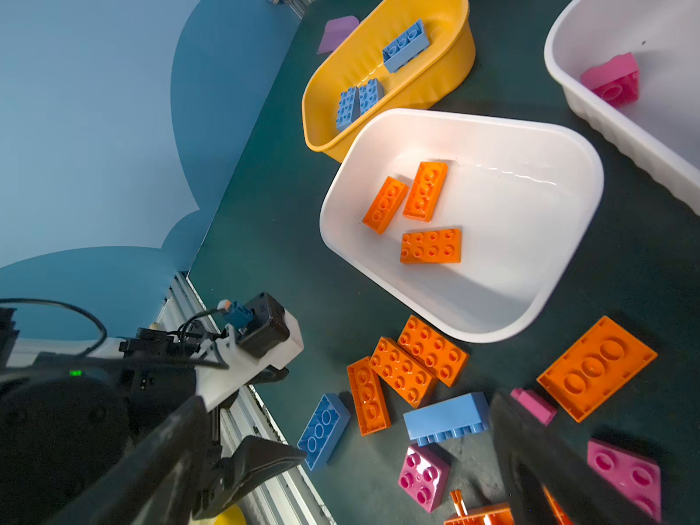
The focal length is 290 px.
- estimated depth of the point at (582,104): 22 centimetres.
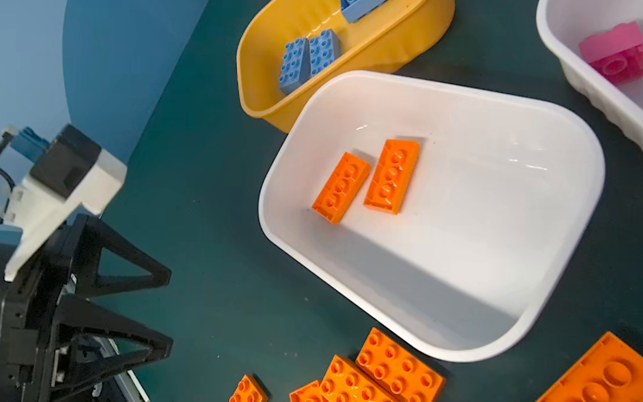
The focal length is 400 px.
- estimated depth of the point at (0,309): 23 centimetres.
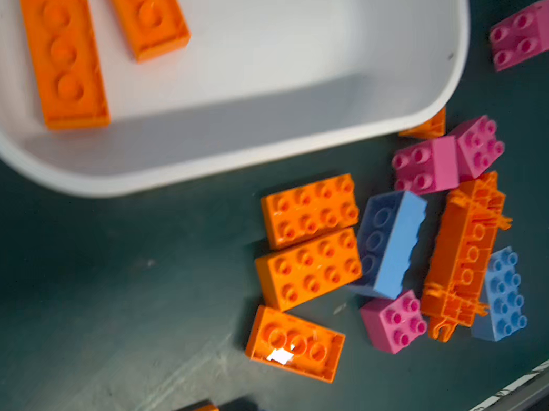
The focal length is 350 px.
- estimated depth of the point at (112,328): 18 centimetres.
